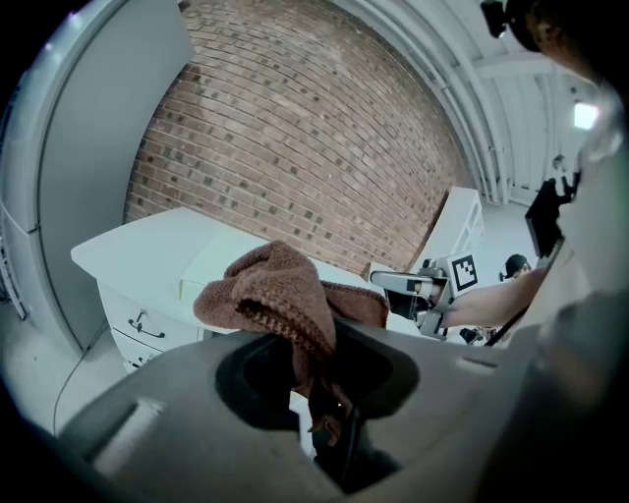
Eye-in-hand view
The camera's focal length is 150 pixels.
[INFO] true distance the point at 441,232 to the point at 192,253 (inches): 66.8
[INFO] lens-to-point at 179,199 distance (inches): 23.1
[INFO] the point at 447,218 to the point at 313,115 depth separation (inches): 17.3
[INFO] the point at 231,197 distance from viewpoint (inches): 26.7
[INFO] sensor-to-point at 419,228 distance (inches): 47.0
[INFO] the point at 192,253 vs the point at 441,232 farther: point at 441,232
